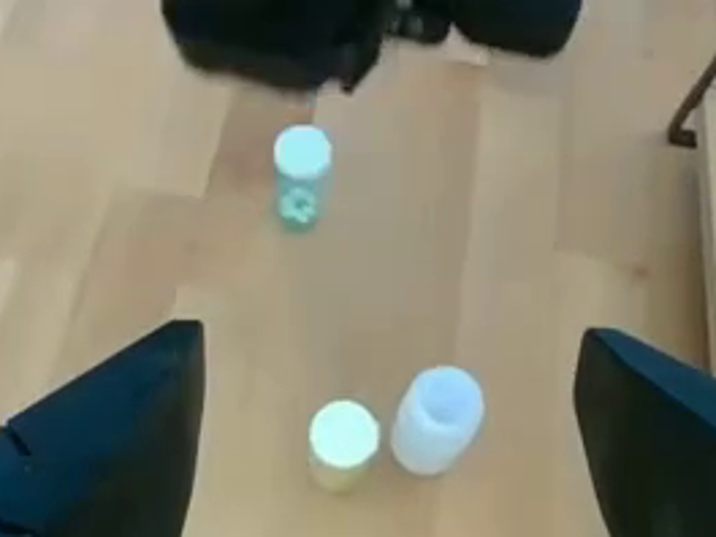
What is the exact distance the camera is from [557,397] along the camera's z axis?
1.430 ft

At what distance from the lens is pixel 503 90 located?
0.51 m

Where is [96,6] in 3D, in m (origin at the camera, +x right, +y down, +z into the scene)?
(-0.158, -0.158, 0.513)

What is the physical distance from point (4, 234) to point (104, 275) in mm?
58

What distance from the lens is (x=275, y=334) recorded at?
0.44 meters

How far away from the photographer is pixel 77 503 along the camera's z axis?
0.212ft

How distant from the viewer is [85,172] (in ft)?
1.52

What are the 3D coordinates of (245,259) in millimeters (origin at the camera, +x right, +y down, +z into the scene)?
(-59, -5, 452)

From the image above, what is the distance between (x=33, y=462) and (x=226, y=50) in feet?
0.63

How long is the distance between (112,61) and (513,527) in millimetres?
331

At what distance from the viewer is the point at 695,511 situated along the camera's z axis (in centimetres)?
8.1

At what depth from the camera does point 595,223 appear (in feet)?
1.57

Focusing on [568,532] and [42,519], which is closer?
[42,519]

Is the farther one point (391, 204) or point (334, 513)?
point (391, 204)

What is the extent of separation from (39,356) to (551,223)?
10.73 inches

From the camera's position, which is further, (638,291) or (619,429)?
(638,291)

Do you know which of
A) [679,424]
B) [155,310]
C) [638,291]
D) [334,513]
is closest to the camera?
[679,424]

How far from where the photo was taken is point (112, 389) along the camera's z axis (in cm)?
8.3

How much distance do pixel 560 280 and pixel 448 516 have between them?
0.445 ft

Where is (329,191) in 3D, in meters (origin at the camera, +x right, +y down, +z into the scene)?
(-0.016, -0.042, 0.474)

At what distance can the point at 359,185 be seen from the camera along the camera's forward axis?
476 millimetres

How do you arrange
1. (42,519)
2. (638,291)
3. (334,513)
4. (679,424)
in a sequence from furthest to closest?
(638,291) → (334,513) → (679,424) → (42,519)

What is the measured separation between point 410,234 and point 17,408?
214 mm
